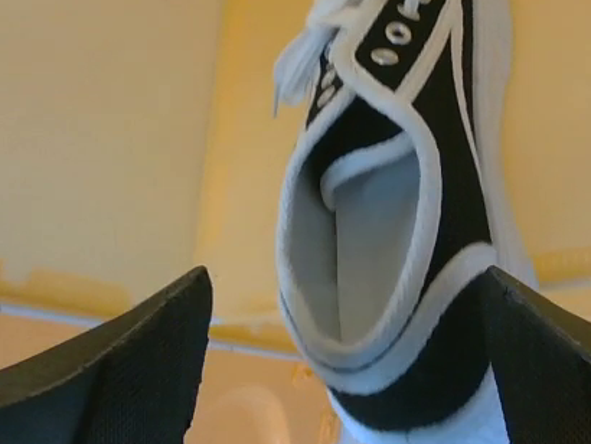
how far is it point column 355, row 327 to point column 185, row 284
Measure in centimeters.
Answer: 6.2 cm.
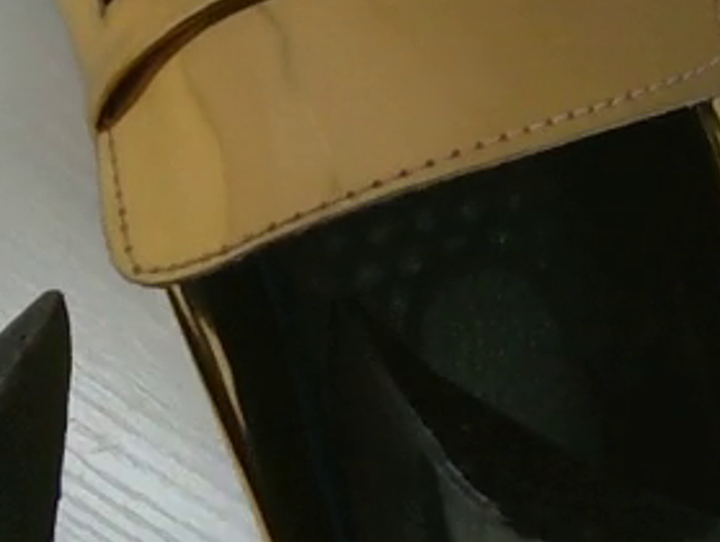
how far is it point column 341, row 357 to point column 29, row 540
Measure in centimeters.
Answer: 4.3 cm.
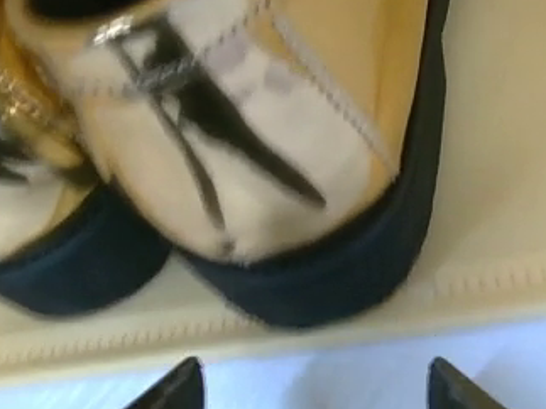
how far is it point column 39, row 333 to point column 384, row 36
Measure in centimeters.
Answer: 14.3 cm.
